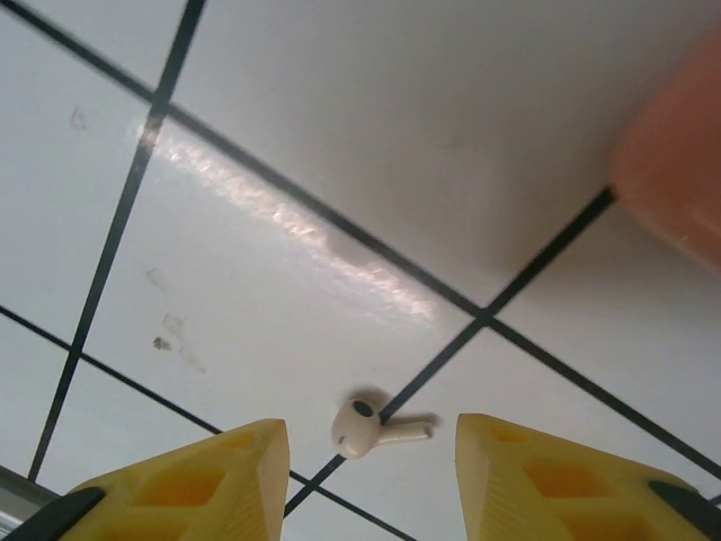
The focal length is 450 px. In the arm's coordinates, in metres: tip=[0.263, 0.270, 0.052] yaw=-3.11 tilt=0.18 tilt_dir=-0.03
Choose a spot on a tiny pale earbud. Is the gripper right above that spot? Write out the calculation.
Tiny pale earbud: pixel (356, 433)
Spot straight below the gripper: (392, 332)
Gap right in the picture ≈ -0.010 m
Gap up in the picture ≈ -0.031 m
Picture right, in the arm's axes = (cos(yaw), sin(yaw)) = (cos(-3.11), sin(-3.11)) = (-1.000, -0.032)
Picture up, in the arm's axes = (-sin(yaw), cos(yaw)) = (0.032, -1.000)
Move = gap right × picture right + gap up × picture up = -0.010 × (-1.000, -0.032) + (-0.031) × (0.032, -1.000) = (0.009, 0.031) m
Target = tip + move = (0.263, 0.270) + (0.009, 0.031) = (0.272, 0.301) m
Length of the move = √(0.009² + 0.031²) = 0.032 m
Lined up (within 0.02 m)? 0.032 ≥ 0.02, so no
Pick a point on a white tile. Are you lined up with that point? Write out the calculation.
White tile: pixel (69, 132)
Spot straight below the gripper: (392, 332)
Gap right in the picture ≈ -0.086 m
Gap up in the picture ≈ 0.057 m
Picture right, in the arm's axes = (cos(yaw), sin(yaw)) = (cos(-3.11), sin(-3.11)) = (-1.000, -0.032)
Picture up, in the arm's axes = (-sin(yaw), cos(yaw)) = (0.032, -1.000)
Move = gap right × picture right + gap up × picture up = -0.086 × (-1.000, -0.032) + 0.057 × (0.032, -1.000) = (0.088, -0.054) m
Target = tip + move = (0.263, 0.270) + (0.088, -0.054) = (0.351, 0.216) m
Length of the move = √(0.088² + (-0.054)²) = 0.103 m
Lined up (within 0.02 m)? 0.103 ≥ 0.02, so no
